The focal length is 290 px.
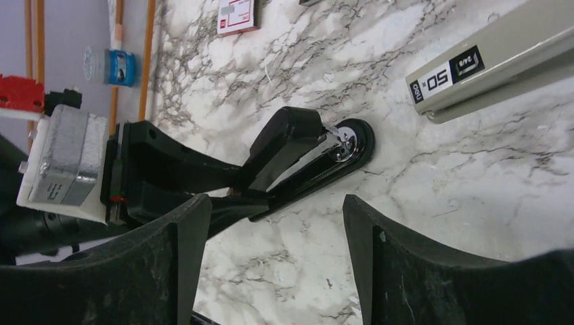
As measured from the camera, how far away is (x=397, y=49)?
21.1cm

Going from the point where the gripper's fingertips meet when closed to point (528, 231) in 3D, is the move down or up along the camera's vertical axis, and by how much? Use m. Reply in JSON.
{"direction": "down", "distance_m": 0.019}

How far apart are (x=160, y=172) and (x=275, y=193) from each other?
0.332 ft

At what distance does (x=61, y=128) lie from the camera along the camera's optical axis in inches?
5.62

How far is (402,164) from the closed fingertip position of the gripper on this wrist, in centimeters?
11.0

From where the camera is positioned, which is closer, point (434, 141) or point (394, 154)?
point (434, 141)

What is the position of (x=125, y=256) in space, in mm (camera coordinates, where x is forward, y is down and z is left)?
(74, 24, 41)

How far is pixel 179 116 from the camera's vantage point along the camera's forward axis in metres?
0.458

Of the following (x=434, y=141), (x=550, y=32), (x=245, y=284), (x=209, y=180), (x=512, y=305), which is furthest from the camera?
(x=245, y=284)

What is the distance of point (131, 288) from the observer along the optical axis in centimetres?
7.4

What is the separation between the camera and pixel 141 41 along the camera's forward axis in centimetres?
53.5

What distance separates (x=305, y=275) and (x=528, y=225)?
0.185m

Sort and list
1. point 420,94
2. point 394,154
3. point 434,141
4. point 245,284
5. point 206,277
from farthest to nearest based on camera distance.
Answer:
1. point 206,277
2. point 245,284
3. point 394,154
4. point 434,141
5. point 420,94

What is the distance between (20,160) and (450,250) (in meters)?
0.258

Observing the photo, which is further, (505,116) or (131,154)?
(131,154)

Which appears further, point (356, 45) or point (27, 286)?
point (356, 45)

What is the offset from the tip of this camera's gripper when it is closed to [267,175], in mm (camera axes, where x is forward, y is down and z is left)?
(83, -10, 11)

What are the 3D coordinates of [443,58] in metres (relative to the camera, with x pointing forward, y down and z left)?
(0.155, -0.056, -0.082)

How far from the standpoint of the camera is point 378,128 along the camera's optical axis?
22.5 centimetres

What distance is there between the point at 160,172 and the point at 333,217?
0.495 ft

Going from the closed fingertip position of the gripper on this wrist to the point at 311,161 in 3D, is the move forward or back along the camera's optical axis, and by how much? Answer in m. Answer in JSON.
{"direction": "forward", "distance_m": 0.100}

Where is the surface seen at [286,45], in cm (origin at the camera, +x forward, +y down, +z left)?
(28.8, -11.6, 0.2)

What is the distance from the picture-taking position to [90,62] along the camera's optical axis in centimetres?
49.7

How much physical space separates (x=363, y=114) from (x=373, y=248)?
0.153 meters

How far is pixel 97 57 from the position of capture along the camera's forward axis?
490 millimetres

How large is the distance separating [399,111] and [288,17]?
0.493 ft

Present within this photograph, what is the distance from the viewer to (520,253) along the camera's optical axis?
0.166 m
